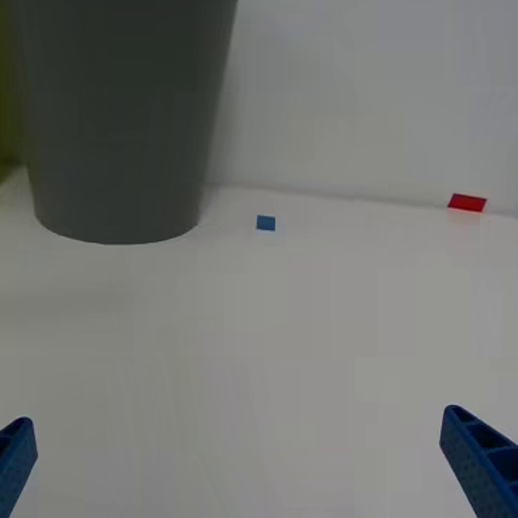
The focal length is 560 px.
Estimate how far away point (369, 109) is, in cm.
62.3
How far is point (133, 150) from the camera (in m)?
0.45
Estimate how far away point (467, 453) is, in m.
0.13
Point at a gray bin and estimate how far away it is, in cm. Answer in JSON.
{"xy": [117, 83], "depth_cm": 41.4}
